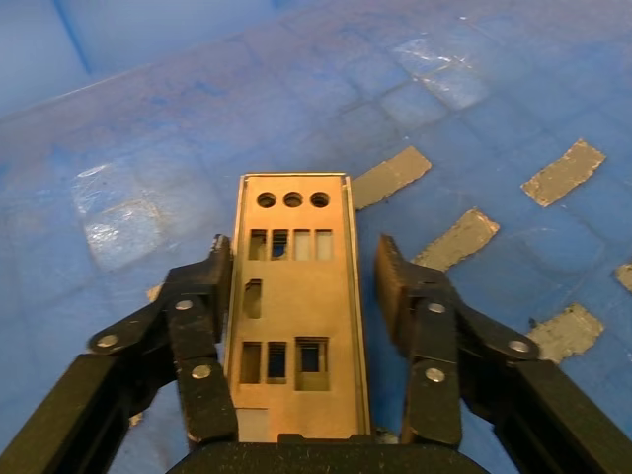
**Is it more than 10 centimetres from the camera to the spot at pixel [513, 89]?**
Yes

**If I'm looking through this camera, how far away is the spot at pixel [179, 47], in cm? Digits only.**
26.5

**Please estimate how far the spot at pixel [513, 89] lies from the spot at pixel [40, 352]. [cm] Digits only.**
26.9

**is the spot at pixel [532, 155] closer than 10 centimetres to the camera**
No

